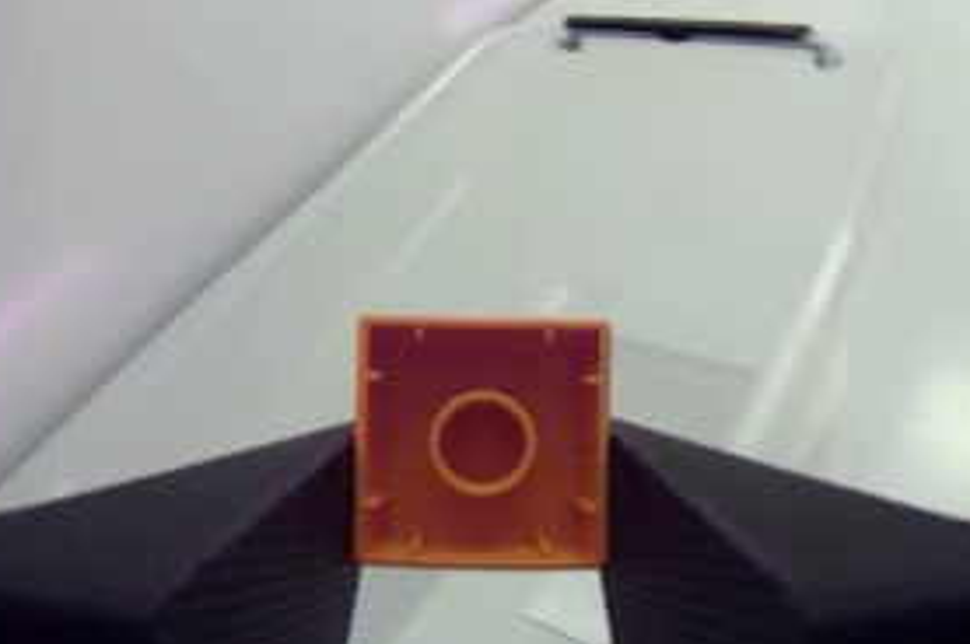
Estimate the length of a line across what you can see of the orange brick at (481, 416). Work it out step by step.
Real span ~ 3.1 cm
Edge pixels: (479, 565), (483, 320)
Apparent span = sqrt((483 - 479)**2 + (565 - 320)**2) = 245 px
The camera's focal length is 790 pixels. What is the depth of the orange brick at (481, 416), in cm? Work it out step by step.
Depth = focal length * real span / apparent span = 790 * 3.1 / 245 = 10.0 cm
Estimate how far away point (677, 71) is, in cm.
29.9
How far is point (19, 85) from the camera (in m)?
0.47
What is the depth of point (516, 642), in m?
0.31
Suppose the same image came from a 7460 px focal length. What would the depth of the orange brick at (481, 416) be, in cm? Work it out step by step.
Depth = focal length * real span / apparent span = 7460 * 3.1 / 245 = 94.4 cm
